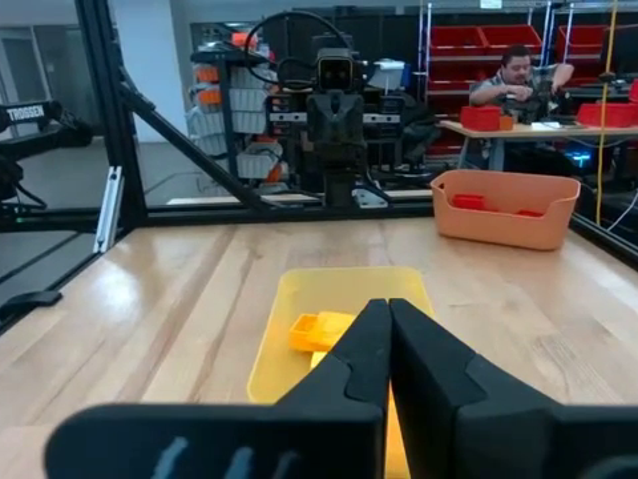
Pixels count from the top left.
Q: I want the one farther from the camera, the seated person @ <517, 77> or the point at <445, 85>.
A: point at <445, 85>
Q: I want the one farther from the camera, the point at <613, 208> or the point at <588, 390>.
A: point at <613, 208>
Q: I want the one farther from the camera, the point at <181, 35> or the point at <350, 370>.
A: point at <181, 35>
